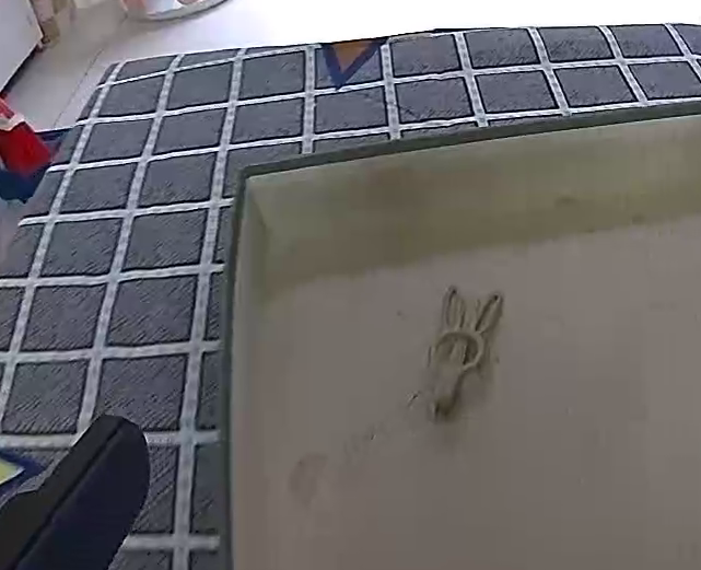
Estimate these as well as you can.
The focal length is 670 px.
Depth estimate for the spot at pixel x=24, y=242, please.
30.6 cm
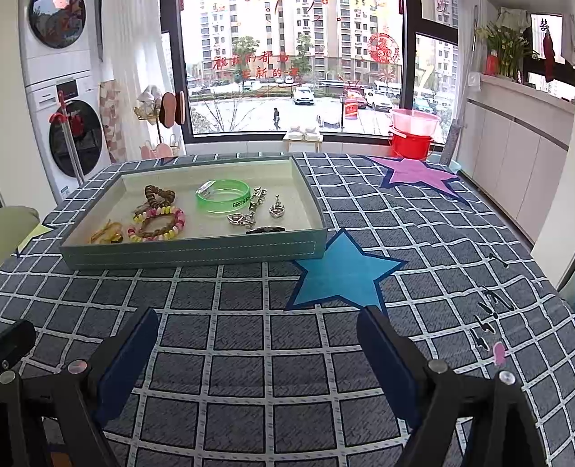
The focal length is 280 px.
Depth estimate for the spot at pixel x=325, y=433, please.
13.8 cm
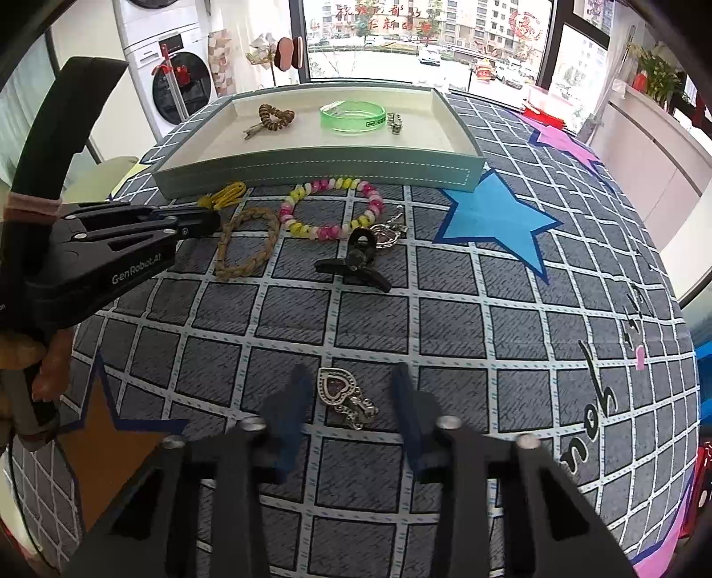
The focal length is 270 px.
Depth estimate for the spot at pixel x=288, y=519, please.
9.4 cm
